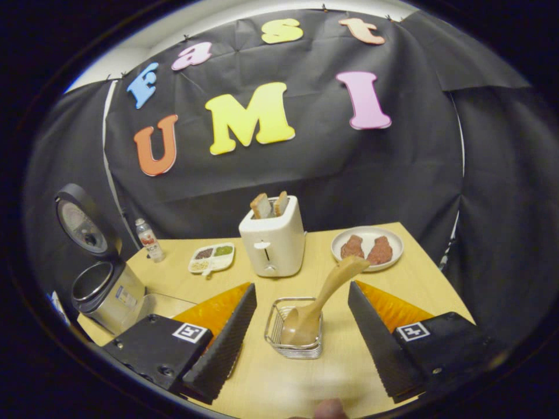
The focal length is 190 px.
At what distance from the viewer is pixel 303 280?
1.359ft

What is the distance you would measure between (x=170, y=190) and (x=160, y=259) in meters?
0.375

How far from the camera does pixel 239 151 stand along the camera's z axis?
70.8 cm

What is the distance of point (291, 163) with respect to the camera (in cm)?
69.0

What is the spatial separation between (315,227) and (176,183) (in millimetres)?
673

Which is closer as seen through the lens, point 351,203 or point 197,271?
point 197,271

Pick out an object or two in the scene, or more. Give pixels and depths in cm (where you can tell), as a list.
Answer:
- rice tray [159, 305]: 37.7 cm
- bottle [147, 239]: 56.5 cm
- chopstick holder [293, 337]

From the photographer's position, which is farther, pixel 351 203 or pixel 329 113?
pixel 351 203

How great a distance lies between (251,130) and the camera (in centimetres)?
68.1

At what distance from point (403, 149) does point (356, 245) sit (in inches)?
19.43

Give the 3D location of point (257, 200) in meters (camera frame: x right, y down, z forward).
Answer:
(-0.058, -0.027, 0.488)

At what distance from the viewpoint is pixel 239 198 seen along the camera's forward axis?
75.8 cm

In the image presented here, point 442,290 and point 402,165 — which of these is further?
point 402,165

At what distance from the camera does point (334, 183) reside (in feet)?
2.250

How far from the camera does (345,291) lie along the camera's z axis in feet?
1.133

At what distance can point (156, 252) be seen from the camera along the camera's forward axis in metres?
0.597

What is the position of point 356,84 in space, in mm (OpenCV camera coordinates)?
(283, -568, 536)

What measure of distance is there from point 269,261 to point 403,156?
66.6 cm
